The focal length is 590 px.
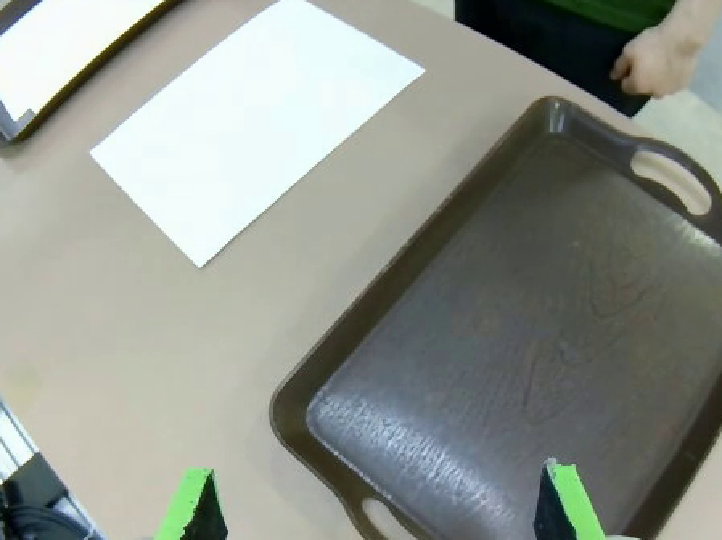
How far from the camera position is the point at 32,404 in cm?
52.0

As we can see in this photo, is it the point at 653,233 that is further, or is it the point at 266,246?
the point at 266,246

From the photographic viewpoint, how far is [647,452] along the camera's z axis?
37.4cm

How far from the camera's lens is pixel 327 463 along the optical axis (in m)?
0.425

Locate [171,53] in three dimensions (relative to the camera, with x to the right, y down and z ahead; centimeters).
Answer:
(-23.4, -27.0, 66.9)

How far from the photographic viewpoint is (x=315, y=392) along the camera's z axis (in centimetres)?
45.4

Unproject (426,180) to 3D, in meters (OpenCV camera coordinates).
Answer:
(0.058, -0.079, 0.511)

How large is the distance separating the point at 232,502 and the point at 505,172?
0.358m

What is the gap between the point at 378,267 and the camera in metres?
0.489

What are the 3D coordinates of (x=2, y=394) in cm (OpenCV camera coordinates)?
(-37.9, 12.6, 53.1)

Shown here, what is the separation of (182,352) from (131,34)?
1.356ft

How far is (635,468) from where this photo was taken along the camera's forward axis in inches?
14.63

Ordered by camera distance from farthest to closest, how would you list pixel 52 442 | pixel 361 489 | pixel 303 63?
pixel 303 63 > pixel 52 442 > pixel 361 489

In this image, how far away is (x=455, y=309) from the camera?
0.456 metres

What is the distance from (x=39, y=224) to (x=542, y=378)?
562 millimetres

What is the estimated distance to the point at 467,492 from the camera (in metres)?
0.396

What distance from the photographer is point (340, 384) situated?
1.484 feet

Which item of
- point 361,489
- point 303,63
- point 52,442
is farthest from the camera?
point 303,63

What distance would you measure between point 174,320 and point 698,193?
1.587ft

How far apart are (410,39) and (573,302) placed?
32.7 cm

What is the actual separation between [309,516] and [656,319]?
308mm

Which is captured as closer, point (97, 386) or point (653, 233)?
point (653, 233)

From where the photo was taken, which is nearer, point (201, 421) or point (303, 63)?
point (201, 421)
